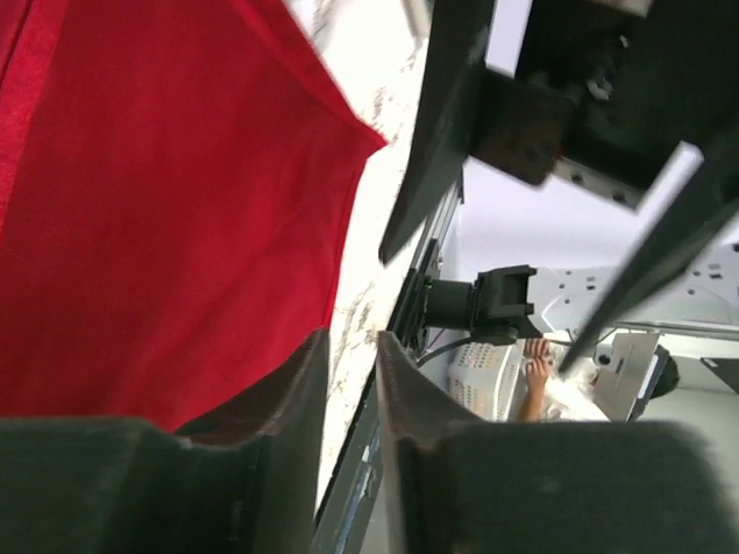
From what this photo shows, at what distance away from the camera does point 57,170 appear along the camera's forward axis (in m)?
0.125

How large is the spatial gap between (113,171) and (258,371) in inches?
5.04

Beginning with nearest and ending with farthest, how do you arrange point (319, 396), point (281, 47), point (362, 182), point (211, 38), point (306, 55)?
1. point (319, 396)
2. point (211, 38)
3. point (281, 47)
4. point (306, 55)
5. point (362, 182)

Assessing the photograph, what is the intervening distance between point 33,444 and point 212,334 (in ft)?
0.561

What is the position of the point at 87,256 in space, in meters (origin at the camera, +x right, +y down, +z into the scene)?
(-0.085, -0.006, 0.136)

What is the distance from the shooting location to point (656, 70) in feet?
0.495

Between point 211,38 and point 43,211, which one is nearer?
point 43,211

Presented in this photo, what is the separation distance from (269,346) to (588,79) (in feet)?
0.634

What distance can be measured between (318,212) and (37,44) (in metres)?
0.178

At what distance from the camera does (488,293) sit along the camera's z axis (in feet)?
1.766

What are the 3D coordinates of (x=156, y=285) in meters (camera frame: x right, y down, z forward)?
(-0.077, 0.003, 0.163)

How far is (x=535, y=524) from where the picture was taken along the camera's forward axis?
2.8 cm

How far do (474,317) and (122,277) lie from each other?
1.469ft

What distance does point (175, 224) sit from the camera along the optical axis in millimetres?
169

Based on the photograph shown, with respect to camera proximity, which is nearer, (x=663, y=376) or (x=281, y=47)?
(x=281, y=47)

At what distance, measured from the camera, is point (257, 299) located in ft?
0.752

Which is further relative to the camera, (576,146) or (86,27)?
(576,146)

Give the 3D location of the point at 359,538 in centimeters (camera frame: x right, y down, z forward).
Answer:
(-1.0, 25.3, 43.6)

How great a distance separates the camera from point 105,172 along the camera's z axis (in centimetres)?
13.9

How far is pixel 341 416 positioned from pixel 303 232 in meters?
0.170

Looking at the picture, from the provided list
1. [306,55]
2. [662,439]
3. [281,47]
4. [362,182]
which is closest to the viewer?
[662,439]

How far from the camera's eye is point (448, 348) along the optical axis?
64.2cm

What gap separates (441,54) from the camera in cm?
17.0
